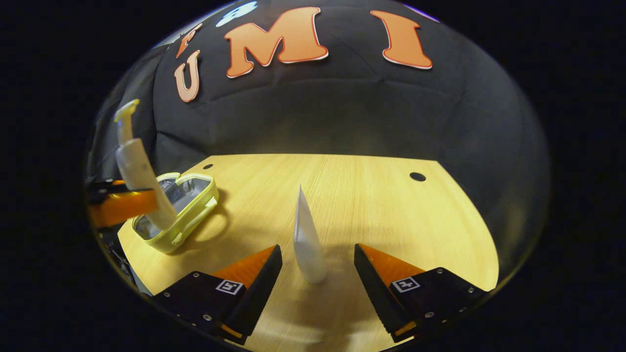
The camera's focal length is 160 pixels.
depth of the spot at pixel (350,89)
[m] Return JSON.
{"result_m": 0.377}
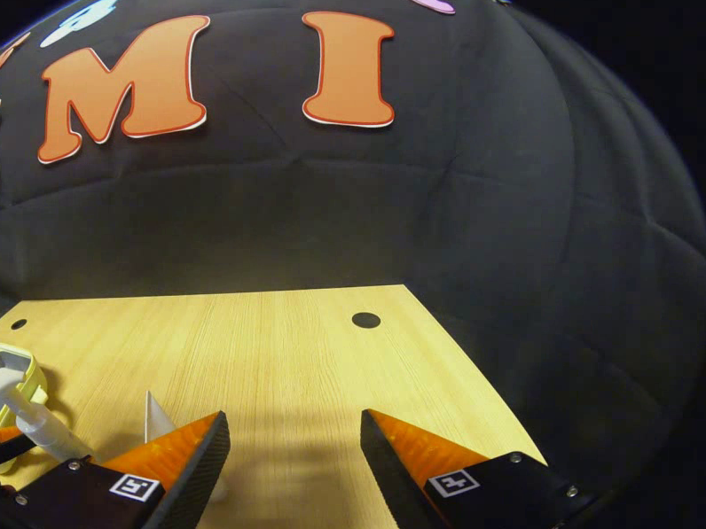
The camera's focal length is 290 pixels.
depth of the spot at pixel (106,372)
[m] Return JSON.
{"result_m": 0.276}
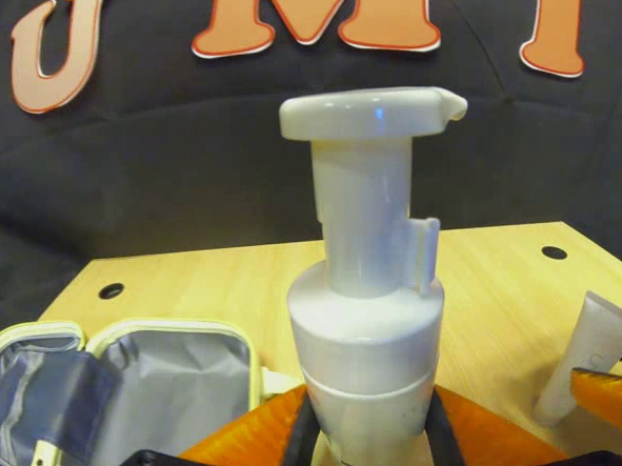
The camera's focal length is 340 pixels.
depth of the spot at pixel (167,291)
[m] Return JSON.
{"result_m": 0.573}
